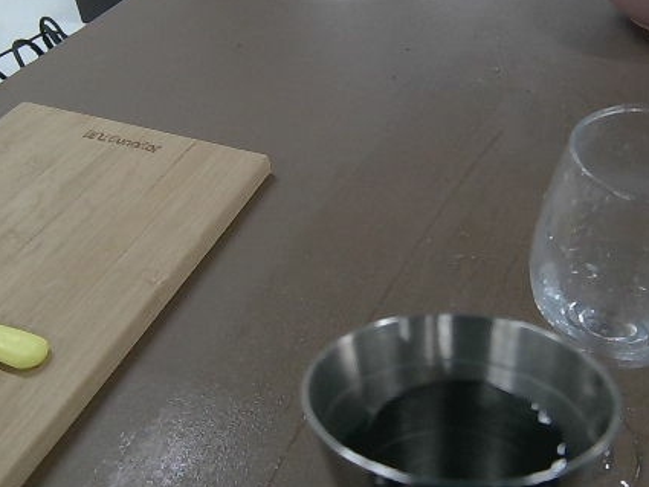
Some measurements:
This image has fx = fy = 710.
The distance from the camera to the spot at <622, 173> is 27.1 cm.
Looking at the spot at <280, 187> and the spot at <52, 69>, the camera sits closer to the spot at <280, 187>.
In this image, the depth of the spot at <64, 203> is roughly 52.9 cm.
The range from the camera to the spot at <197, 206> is 51.8 cm.
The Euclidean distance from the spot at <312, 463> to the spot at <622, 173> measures 21.9 cm.
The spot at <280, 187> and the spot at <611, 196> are 34.8 cm apart.
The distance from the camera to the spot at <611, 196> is 23.2 cm.
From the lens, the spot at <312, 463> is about 38.0 cm away.
